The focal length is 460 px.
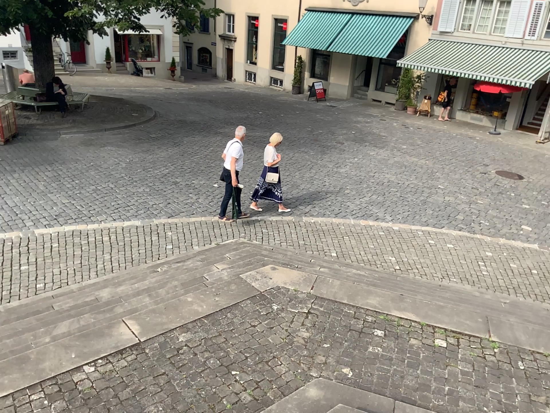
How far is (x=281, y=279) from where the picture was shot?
447cm

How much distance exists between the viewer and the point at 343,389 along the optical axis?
9.80 ft

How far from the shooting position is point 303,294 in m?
4.24

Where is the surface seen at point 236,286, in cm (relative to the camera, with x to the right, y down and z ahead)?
(-33, 76, 437)

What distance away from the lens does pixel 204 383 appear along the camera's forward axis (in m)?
3.12

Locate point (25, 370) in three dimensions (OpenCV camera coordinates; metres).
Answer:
(-1.68, 1.12, 3.14)

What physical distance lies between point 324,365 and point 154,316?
1.49 m

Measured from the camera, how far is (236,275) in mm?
4578

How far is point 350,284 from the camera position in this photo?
448cm

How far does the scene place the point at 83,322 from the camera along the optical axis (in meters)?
3.88

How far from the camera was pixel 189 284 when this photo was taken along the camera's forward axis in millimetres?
4504

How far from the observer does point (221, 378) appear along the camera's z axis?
3.17 m

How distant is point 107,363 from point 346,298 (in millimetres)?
2112

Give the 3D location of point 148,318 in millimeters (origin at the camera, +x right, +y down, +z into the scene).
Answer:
(-1024, 934, 3822)
